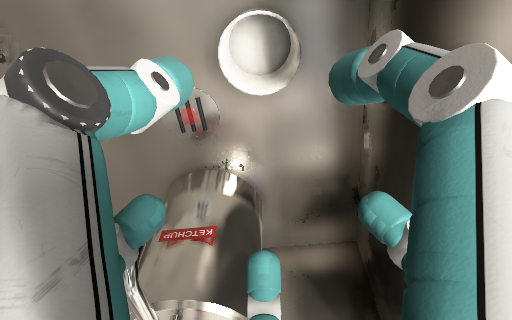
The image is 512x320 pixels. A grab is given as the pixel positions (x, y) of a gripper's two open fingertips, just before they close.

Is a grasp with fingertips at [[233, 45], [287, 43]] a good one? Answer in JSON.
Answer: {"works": false, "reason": "too_narrow"}

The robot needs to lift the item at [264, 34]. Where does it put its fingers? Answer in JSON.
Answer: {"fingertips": [[218, 44], [302, 43]]}

